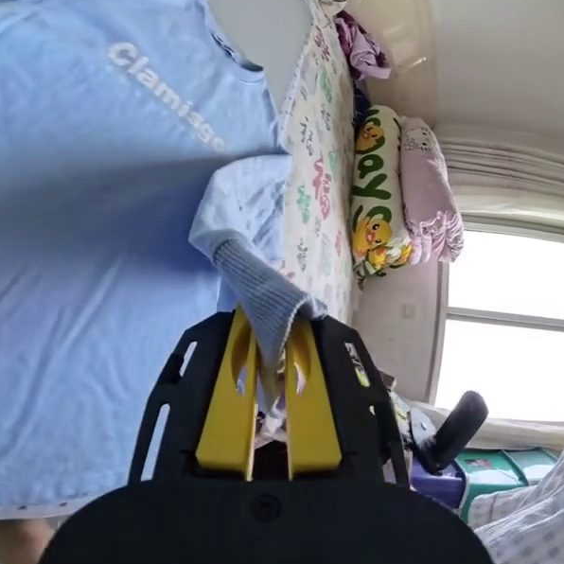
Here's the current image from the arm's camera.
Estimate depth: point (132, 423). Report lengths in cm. 28.1
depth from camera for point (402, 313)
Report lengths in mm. 1833
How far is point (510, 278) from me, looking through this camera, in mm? 1779
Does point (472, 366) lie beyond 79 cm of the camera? yes
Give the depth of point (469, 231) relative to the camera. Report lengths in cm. 204.2
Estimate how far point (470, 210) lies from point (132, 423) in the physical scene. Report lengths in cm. 243.5
